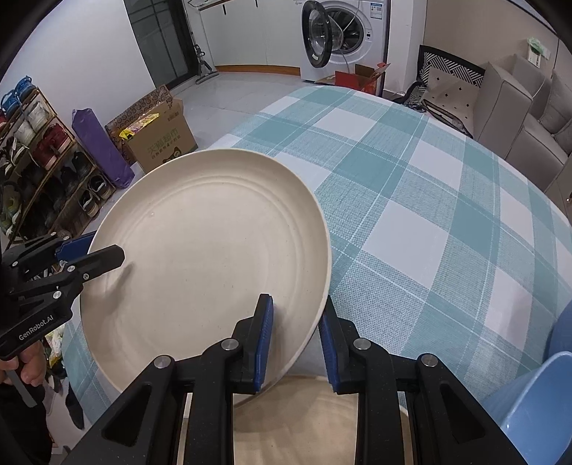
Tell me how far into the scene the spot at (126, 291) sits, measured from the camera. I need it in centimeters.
I'd estimate 14.7 centimeters.
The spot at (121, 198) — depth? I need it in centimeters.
Close to 16.3 centimeters.
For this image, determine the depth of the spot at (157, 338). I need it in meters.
Its depth is about 0.128 meters.
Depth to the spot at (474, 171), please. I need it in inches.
9.4 inches or so.
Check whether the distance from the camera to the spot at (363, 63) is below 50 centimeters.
no
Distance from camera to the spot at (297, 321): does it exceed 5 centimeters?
yes
